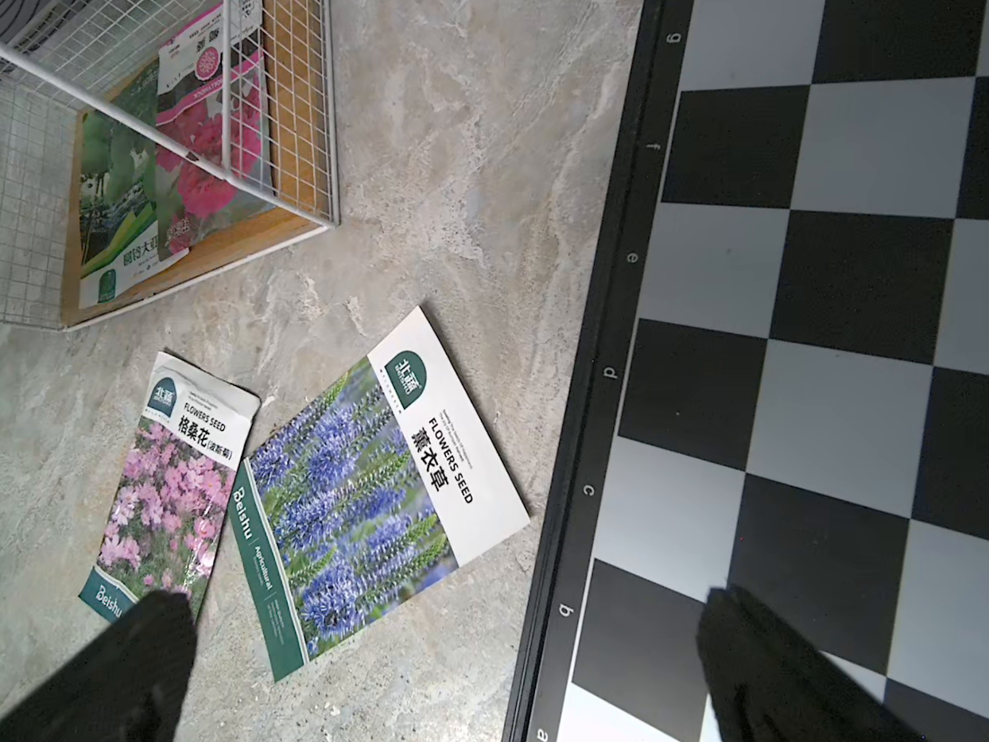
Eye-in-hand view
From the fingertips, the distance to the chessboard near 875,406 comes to 14.4cm.
